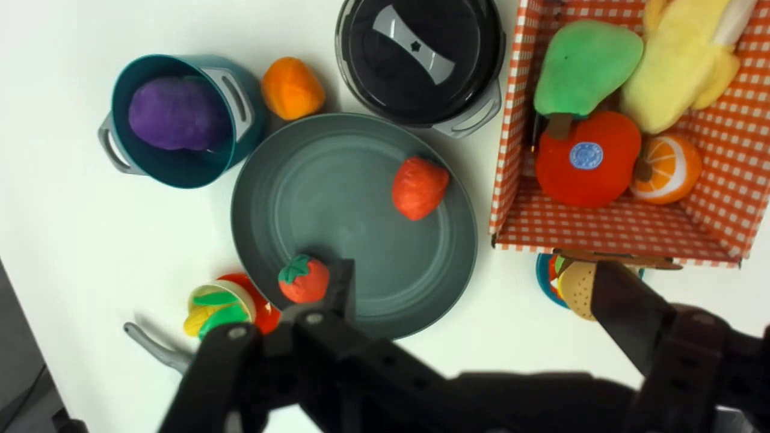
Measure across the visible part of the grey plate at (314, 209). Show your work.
Actual span ≈ 24.8 cm
Opposite edges: (236, 187), (475, 257)
Span in pixels = √((475 − 236)² + (257 − 187)²) = 249 px
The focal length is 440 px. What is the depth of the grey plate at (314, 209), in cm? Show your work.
Depth = focal length × actual span ÷ span in pixels = 440 × 24.8 ÷ 249 = 43.8 cm
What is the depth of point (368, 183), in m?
0.447
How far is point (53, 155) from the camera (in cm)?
50.5
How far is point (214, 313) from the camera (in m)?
0.487
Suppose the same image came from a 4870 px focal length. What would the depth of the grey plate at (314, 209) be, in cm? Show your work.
Depth = focal length × actual span ÷ span in pixels = 4870 × 24.8 ÷ 249 = 485.0 cm
